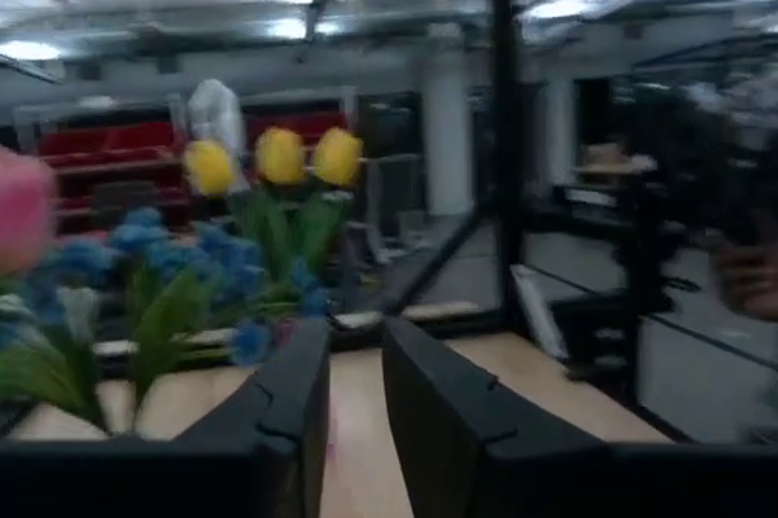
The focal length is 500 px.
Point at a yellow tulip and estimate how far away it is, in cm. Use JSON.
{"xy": [280, 144], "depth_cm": 43.9}
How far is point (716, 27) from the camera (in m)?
4.743
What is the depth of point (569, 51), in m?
4.865
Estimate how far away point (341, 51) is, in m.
4.857
